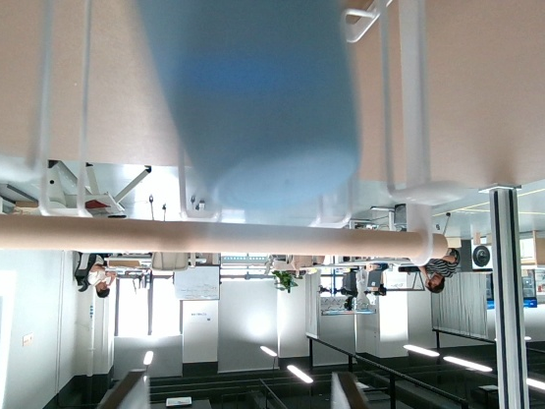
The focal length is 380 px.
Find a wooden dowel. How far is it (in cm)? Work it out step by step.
Location: (184, 233)
Opposite edges: (187, 252), (188, 221)
Size in the image = √((188 − 187)² + (252 − 221)²) = 31 px
True size ≈ 1.3 cm
Depth = focal length × true size / size in the image = 380 × 1.3 / 31 = 15.9 cm
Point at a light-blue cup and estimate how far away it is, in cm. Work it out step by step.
Location: (252, 99)
Opposite edges: (169, 110), (353, 83)
Size in the image = √((353 − 169)² + (110 − 83)²) = 186 px
True size ≈ 5.9 cm
Depth = focal length × true size / size in the image = 380 × 5.9 / 186 = 12.1 cm
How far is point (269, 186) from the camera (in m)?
0.13
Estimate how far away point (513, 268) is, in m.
0.80
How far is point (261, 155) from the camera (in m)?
0.12
